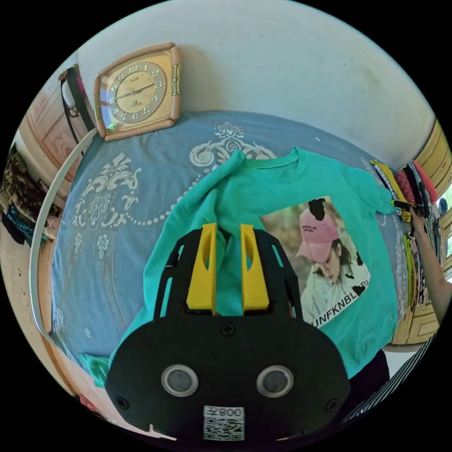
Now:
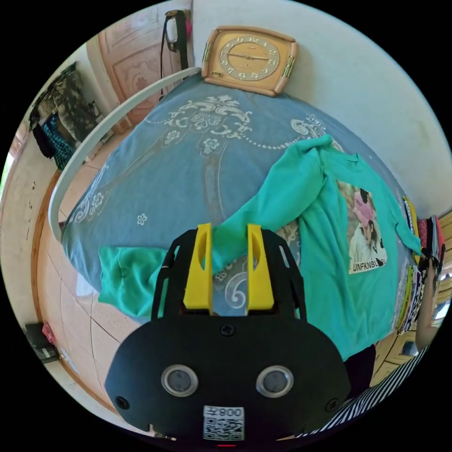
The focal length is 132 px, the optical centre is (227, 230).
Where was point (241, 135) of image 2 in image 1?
[126, 216]
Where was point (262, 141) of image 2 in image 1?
[147, 214]
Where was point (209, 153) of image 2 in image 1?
[103, 258]
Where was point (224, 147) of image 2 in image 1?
[112, 243]
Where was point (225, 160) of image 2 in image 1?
[115, 263]
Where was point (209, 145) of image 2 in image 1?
[101, 245]
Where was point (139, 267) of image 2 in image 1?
[102, 368]
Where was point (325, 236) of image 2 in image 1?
hidden
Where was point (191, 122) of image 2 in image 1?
[88, 215]
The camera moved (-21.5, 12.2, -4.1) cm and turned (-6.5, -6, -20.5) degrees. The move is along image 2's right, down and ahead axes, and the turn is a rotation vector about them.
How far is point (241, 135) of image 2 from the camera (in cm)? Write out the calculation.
Same point in image 1: (126, 216)
Lens distortion: too large to triangulate
Depth: about 30.8 cm
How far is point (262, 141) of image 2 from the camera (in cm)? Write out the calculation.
Same point in image 1: (147, 214)
Lens distortion: too large to triangulate
Depth: about 30.8 cm
